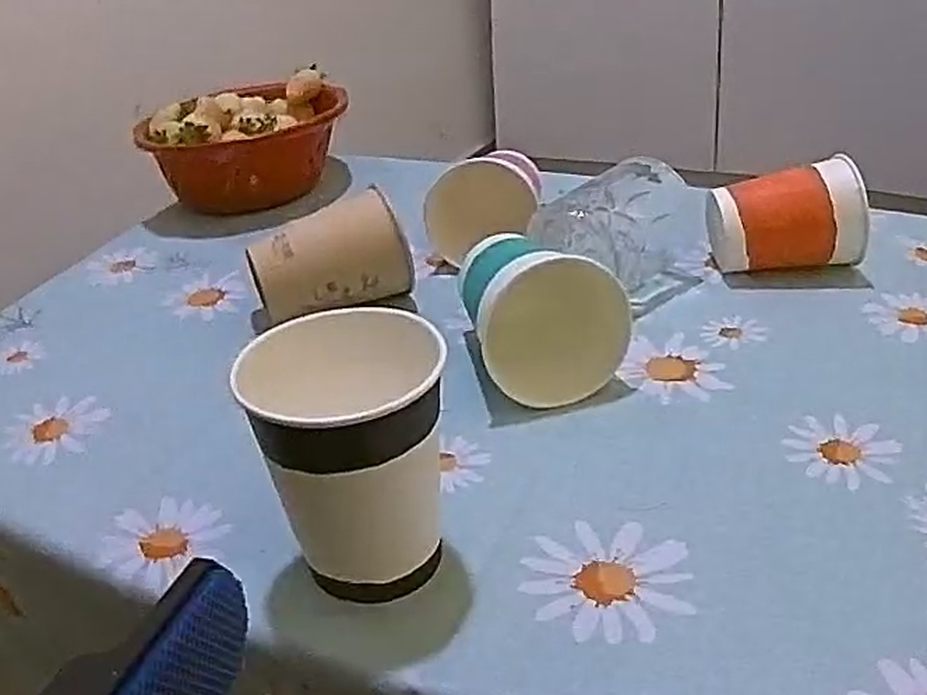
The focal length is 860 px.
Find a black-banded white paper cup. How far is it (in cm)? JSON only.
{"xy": [332, 360], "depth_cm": 30.3}
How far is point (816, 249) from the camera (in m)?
0.520
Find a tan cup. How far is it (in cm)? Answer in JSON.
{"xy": [349, 254], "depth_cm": 47.5}
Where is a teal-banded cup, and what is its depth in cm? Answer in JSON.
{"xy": [550, 317], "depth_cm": 40.0}
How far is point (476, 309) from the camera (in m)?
0.426
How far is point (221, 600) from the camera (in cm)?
10.1
